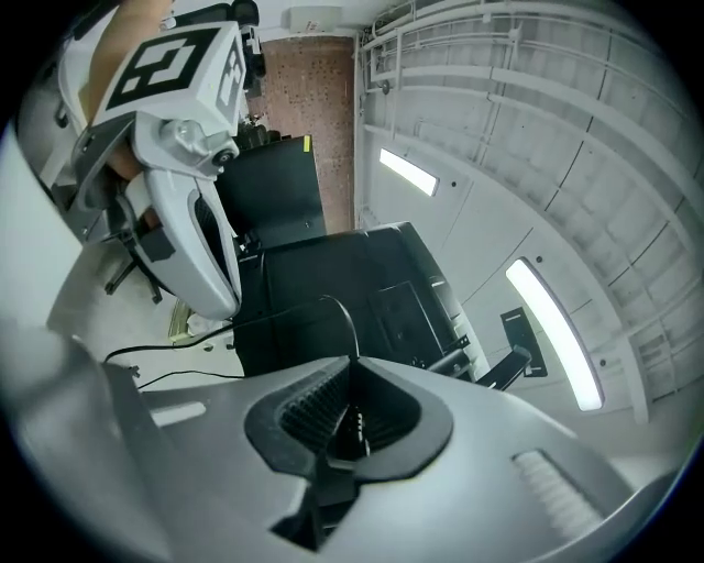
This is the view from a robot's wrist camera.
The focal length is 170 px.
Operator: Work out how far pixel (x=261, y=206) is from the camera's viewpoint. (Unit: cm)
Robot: Approx. 51.9cm
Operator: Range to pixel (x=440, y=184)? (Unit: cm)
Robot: Approx. 167.0cm
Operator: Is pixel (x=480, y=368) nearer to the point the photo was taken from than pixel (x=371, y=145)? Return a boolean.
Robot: True
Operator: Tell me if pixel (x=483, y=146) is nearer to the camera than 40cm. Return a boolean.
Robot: False
